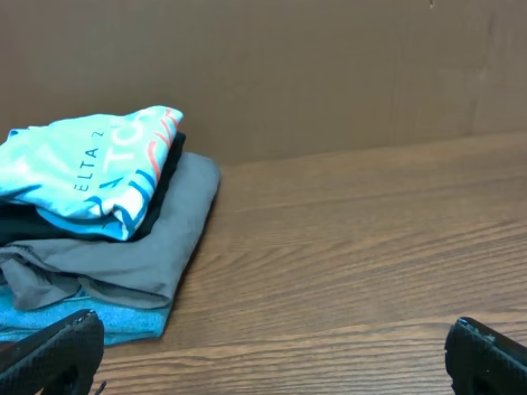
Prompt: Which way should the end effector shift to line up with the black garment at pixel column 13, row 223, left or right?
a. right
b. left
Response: b. left

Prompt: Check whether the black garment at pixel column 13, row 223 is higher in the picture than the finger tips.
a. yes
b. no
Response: a. yes

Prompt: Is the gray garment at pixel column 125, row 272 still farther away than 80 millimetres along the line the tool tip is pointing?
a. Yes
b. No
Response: a. Yes

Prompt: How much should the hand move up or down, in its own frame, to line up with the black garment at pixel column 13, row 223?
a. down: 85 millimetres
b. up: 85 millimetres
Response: a. down: 85 millimetres

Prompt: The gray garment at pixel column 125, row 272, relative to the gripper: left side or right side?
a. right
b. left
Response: b. left

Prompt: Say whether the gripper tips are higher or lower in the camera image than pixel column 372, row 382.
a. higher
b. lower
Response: a. higher

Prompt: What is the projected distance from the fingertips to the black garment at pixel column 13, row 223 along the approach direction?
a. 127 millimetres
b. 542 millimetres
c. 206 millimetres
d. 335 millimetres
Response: c. 206 millimetres

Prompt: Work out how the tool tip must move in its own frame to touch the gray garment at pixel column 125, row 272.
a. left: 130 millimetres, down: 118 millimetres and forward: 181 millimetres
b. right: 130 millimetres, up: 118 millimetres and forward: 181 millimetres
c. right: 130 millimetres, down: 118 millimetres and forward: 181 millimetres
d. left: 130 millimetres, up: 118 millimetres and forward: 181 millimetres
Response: a. left: 130 millimetres, down: 118 millimetres and forward: 181 millimetres

